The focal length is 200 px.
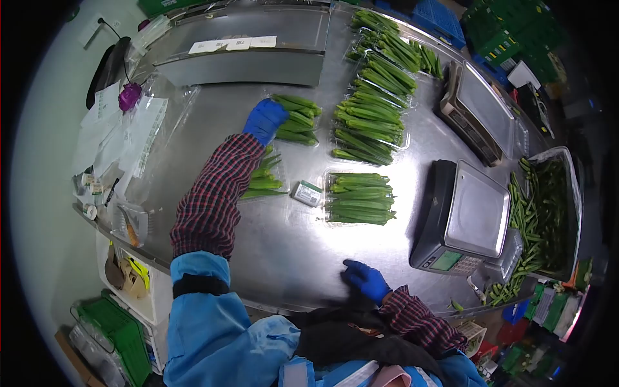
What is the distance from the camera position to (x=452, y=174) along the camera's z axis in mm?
457

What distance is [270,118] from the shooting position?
38.8 cm

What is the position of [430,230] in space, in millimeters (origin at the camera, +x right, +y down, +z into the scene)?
(322, 88, 477)

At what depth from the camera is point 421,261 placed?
493 millimetres

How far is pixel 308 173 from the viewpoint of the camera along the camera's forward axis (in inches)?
20.06

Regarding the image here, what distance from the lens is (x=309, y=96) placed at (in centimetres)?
51.2

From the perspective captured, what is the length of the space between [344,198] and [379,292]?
0.773ft

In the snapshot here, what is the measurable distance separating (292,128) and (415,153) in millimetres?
363

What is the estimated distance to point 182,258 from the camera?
0.677 ft

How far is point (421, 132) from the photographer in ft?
1.745

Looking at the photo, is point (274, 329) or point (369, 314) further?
point (369, 314)

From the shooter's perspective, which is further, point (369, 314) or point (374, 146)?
point (374, 146)

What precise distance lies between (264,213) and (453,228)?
50.5cm

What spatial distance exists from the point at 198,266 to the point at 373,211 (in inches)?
14.81

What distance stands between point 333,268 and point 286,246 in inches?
5.51

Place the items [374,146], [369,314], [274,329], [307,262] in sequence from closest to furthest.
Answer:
[274,329], [369,314], [374,146], [307,262]

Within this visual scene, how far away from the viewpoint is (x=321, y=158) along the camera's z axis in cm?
51.8

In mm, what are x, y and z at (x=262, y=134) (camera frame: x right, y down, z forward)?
(-106, -133, 387)

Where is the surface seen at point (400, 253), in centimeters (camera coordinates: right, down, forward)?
(25.3, 16.0, 52.5)

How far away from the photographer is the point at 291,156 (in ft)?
1.655

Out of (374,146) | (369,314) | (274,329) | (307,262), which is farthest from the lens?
(307,262)

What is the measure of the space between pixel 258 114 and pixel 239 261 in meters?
0.379

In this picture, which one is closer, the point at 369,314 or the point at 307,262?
the point at 369,314
